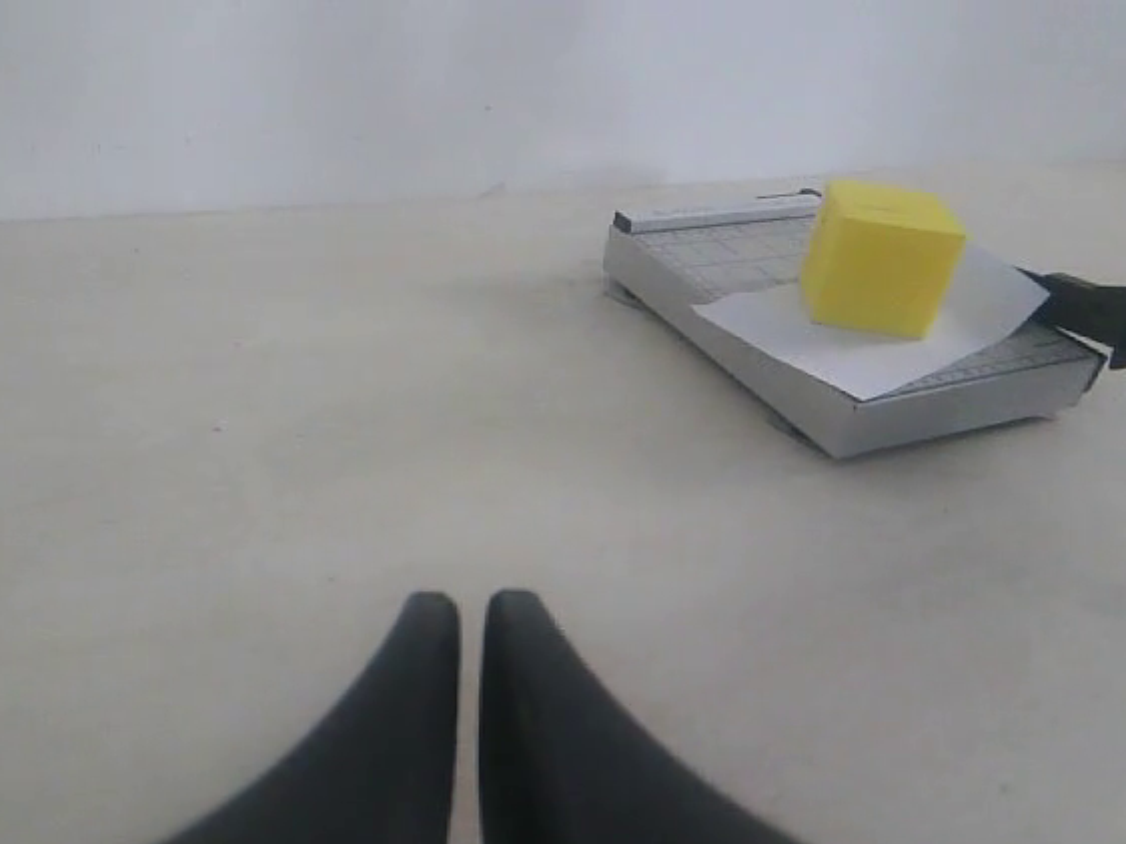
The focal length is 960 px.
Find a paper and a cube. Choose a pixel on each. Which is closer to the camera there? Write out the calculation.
Paper: pixel (990, 299), depth ~ 56.0 cm
Cube: pixel (888, 245), depth ~ 49.9 cm
Compare the depths: 49.9 < 56.0
Closer to the camera: cube
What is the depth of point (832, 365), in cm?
48.5
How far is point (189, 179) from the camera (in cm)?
63.9
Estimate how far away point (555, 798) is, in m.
0.071
